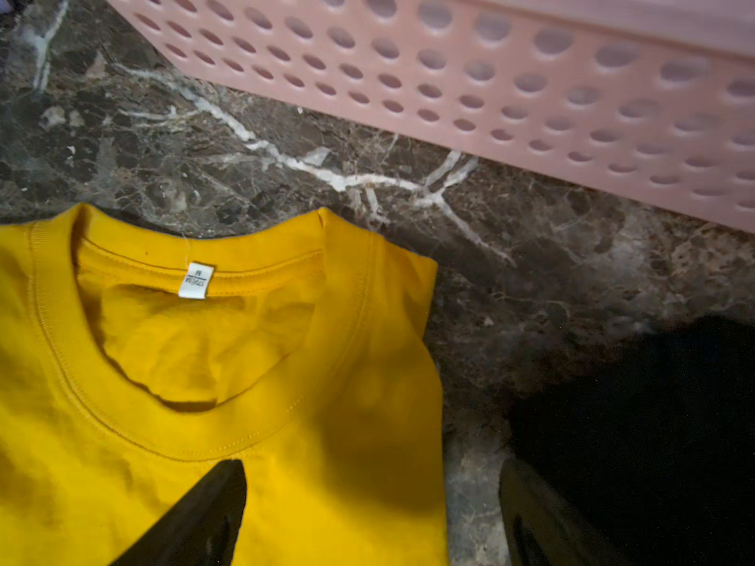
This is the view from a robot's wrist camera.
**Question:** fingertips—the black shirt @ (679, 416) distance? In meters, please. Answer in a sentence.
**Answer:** The distance separating the black shirt @ (679, 416) from the fingertips is 0.116 meters.

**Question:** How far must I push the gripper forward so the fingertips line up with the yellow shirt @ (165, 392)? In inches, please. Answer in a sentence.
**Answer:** To be level with the yellow shirt @ (165, 392), the gripper must still advance 1.9 inches.

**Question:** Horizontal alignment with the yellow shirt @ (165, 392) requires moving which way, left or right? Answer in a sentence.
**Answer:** The yellow shirt @ (165, 392) is positioned to the gripper's left.

